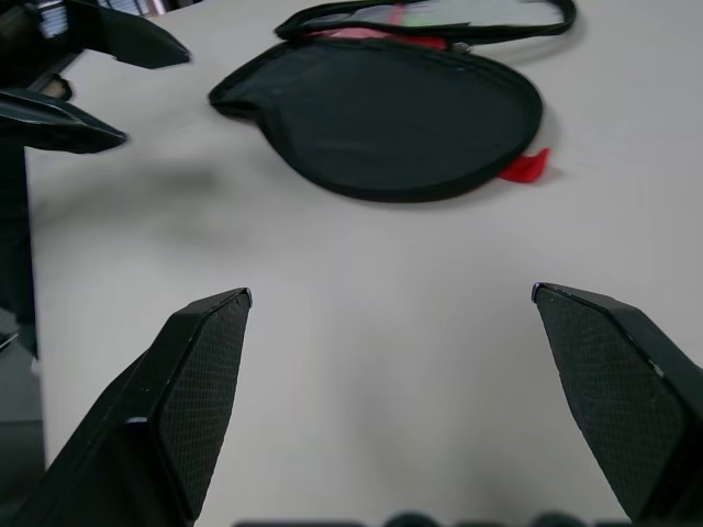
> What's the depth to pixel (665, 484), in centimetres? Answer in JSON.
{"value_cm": 6.1}
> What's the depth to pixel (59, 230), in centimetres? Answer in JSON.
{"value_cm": 29.2}
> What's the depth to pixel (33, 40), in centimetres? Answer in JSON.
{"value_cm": 23.0}
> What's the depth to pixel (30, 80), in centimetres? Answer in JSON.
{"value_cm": 23.5}
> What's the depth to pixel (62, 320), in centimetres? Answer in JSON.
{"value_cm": 24.1}
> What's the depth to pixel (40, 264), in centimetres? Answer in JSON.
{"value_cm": 27.4}
